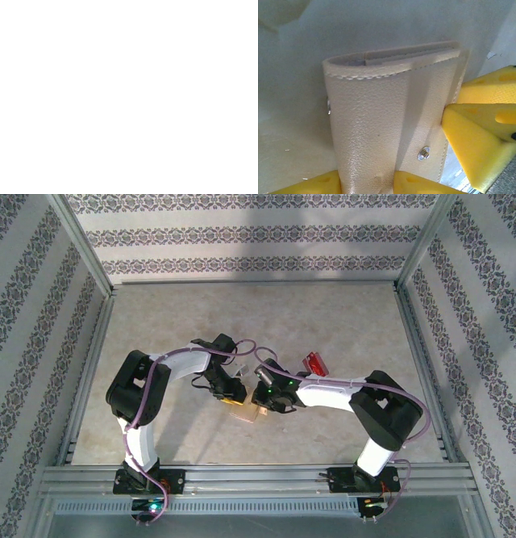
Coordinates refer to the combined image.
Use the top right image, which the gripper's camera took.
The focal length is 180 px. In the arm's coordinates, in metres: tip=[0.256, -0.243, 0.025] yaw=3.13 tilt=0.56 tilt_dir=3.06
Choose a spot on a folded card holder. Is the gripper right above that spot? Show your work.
Folded card holder: pixel (379, 130)
Going straight down, the gripper lands at: (368, 179)
Gap right in the picture ~ 0.000 m
Gap up in the picture ~ 0.034 m
Picture right, in the arm's axes = (cos(yaw), sin(yaw)) = (cos(3.13), sin(3.13)) = (-1.000, 0.012)
Picture up, in the arm's axes = (-sin(yaw), cos(yaw)) = (-0.012, -1.000)
Move = gap right * picture right + gap up * picture up = 0.000 * (-1.000, 0.012) + 0.034 * (-0.012, -1.000) = (0.000, -0.034) m
New position = tip + move = (0.256, -0.243) + (0.000, -0.034) = (0.256, -0.277) m
Length of the move = sqrt(0.000**2 + (-0.034)**2) = 0.034 m
Lined up (within 0.02 m)? 0.034 >= 0.02, so no
